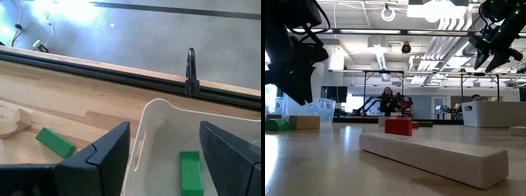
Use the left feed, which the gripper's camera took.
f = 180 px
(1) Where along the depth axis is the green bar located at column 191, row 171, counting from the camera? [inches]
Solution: The green bar located at column 191, row 171 sits about 9.8 in away.
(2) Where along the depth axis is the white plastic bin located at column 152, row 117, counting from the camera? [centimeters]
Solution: Maybe 27.3 cm.
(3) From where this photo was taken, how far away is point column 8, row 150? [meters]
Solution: Around 0.361 m.
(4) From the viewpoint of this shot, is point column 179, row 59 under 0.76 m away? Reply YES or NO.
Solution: NO.
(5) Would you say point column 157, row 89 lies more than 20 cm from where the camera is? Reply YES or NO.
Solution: YES.
